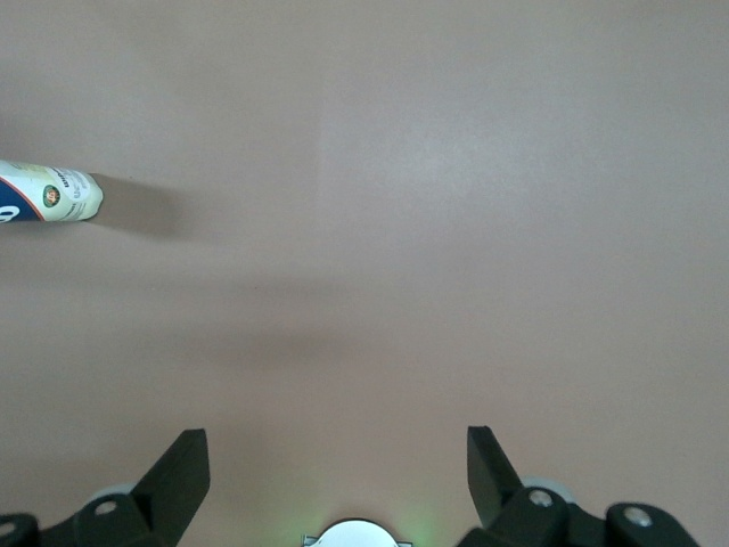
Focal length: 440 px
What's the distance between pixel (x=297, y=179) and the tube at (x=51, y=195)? 12.3 inches
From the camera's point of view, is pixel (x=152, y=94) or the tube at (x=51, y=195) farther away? pixel (x=152, y=94)
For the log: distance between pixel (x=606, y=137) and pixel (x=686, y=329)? 12.8 inches
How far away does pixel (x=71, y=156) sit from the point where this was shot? 25.7 inches
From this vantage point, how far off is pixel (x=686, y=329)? 26.8 inches
